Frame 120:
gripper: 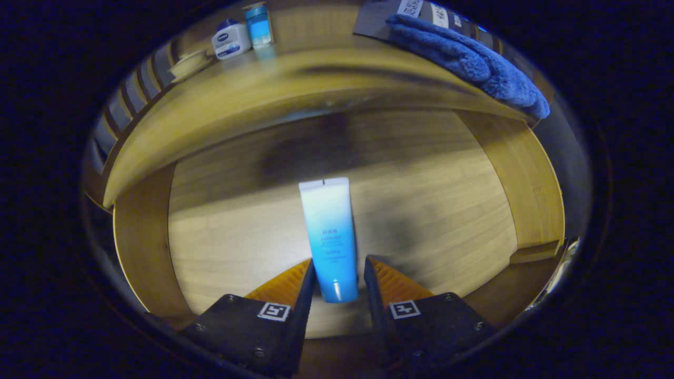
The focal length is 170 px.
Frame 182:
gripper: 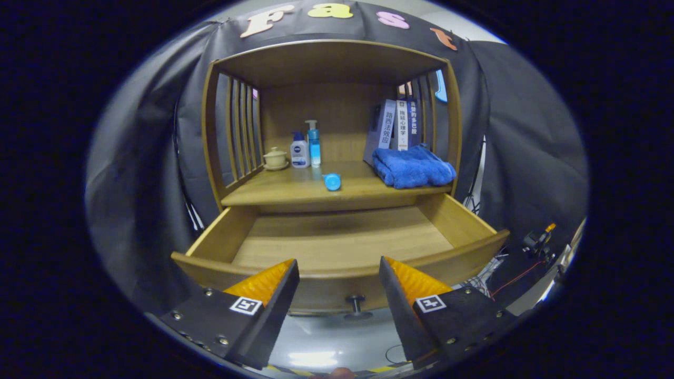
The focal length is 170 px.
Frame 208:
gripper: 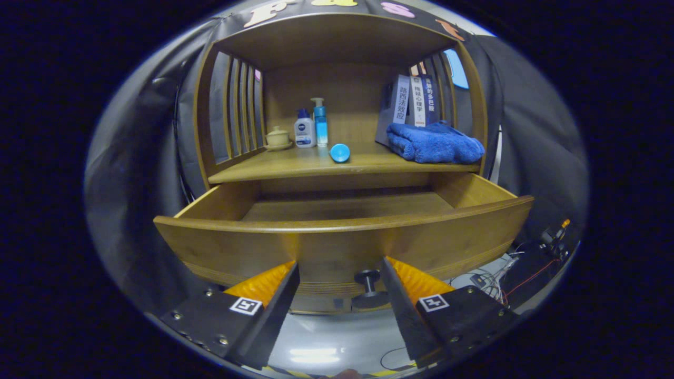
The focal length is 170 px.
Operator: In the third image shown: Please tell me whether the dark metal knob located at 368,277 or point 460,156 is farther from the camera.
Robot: point 460,156
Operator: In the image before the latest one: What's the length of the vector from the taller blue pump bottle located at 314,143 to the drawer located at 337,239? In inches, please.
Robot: roughly 15.1 inches
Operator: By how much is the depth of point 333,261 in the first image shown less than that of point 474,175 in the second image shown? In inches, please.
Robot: 31.7 inches
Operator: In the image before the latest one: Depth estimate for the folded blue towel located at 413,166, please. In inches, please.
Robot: roughly 13.6 inches
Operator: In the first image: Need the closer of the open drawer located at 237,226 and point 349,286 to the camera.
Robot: point 349,286
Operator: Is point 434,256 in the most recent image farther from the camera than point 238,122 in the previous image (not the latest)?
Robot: nope
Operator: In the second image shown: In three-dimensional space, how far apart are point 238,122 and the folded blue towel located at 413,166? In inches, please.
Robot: roughly 18.8 inches
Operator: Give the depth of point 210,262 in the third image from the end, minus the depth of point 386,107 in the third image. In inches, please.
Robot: -13.1 inches
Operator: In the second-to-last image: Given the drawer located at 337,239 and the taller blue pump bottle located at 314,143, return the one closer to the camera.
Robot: the drawer
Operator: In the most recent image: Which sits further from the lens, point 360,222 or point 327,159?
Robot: point 327,159
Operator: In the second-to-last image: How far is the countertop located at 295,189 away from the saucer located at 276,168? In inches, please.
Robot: roughly 9.7 inches
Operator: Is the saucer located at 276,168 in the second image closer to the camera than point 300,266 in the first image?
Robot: nope
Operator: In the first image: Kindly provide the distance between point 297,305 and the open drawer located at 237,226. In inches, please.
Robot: roughly 4.6 inches
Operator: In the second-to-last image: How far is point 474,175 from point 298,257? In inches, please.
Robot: roughly 48.0 inches
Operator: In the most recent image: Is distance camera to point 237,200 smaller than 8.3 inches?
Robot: nope
